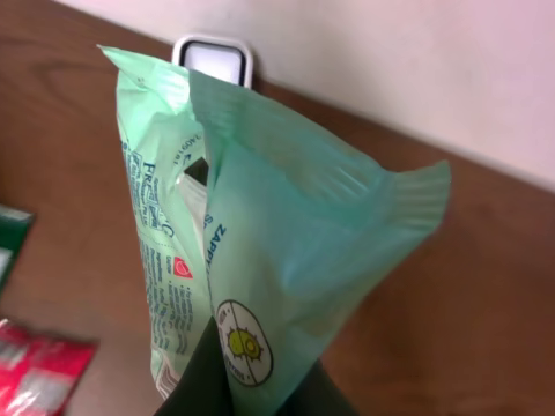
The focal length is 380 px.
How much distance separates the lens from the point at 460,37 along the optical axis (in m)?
0.39

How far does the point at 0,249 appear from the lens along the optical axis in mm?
363

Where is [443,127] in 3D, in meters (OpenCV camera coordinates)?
(0.221, -0.108, 0.521)

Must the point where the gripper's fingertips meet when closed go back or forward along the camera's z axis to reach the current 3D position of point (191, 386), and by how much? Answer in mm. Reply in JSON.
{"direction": "back", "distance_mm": 35}

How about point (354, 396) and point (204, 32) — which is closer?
point (354, 396)

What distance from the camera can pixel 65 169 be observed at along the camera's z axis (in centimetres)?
41.3

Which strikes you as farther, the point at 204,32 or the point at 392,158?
the point at 392,158

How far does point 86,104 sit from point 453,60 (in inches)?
16.68

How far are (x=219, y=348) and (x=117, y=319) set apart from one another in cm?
36.5

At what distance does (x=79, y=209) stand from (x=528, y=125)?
54.1 cm

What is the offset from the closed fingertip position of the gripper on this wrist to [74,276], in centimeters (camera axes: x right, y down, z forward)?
(-21.0, 4.0, 29.1)

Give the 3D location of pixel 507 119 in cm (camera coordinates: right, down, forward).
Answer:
(27.7, -10.7, 47.6)

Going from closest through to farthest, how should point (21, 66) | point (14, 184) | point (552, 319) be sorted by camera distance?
point (14, 184)
point (21, 66)
point (552, 319)

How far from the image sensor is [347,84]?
0.49 meters

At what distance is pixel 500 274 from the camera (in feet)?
1.70

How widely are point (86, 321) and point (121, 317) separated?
1.43 inches

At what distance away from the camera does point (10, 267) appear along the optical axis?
1.214ft

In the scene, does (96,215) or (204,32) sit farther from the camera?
(204,32)

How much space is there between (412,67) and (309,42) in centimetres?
12.0

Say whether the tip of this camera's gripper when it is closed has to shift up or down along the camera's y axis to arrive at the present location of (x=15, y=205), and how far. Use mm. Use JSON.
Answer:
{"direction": "up", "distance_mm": 38}

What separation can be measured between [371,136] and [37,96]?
1.420ft

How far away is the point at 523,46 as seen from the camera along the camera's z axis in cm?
37.9

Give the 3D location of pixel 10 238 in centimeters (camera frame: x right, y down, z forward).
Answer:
(-28.0, 3.2, 36.9)

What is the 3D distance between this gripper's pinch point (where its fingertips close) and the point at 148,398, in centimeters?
34.6

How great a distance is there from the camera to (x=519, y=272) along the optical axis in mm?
527

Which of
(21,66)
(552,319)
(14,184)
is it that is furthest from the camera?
(552,319)

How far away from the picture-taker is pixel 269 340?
0.06 m
